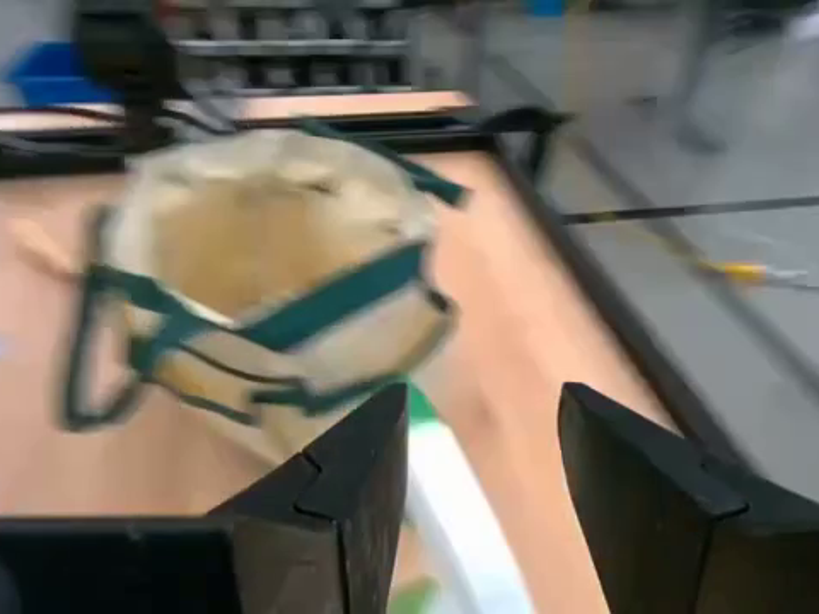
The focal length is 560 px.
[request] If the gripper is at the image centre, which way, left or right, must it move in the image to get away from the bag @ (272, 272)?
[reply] right
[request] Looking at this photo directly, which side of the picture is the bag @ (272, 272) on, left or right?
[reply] left
